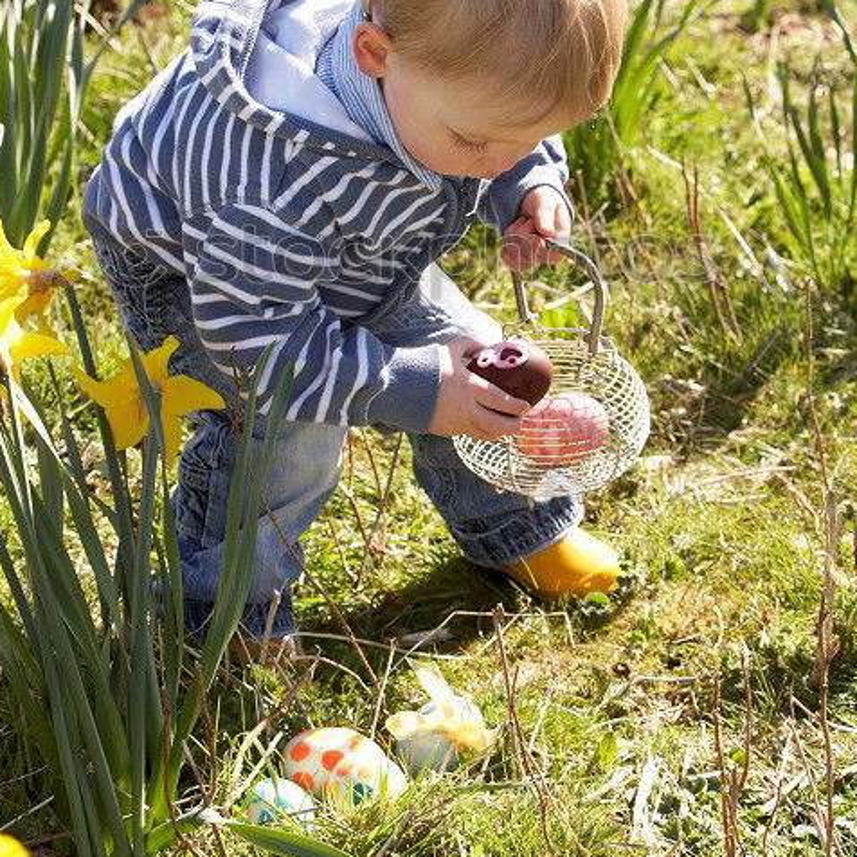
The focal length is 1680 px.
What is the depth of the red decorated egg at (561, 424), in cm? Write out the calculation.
Opposite edges: (512, 435), (609, 435)
Actual size ≈ 12.0 cm
Size in pixels = 609 − 512 = 97 px
Distance from the camera = focal length × actual size / size in pixels = 1680 × 12.0 / 97 = 207.8 cm
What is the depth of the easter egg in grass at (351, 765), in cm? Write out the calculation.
Opposite edges: (283, 774), (404, 774)
Actual size ≈ 14.4 cm
Size in pixels = 404 − 283 = 121 px
Distance from the camera = focal length × actual size / size in pixels = 1680 × 14.4 / 121 = 199.9 cm
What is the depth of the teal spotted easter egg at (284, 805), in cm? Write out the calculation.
Opposite edges: (244, 810), (315, 807)
Actual size ≈ 8.2 cm
Size in pixels = √((315 − 244)² + (810 − 807)²) = 71 px
Distance from the camera = focal length × actual size / size in pixels = 1680 × 8.2 / 71 = 194.0 cm
